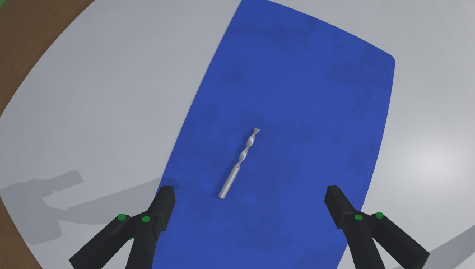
<question>fingertips—the drill bit distance, in mm? A rough figure will do.</question>
<answer>around 90 mm</answer>
<question>fingertips—the spot at (103,133) distance, in mm? A rough figure will do.</question>
<answer>around 199 mm</answer>
<question>fingertips—the spot at (433,179) distance, in mm? A rough figure will do.</question>
<answer>around 278 mm</answer>
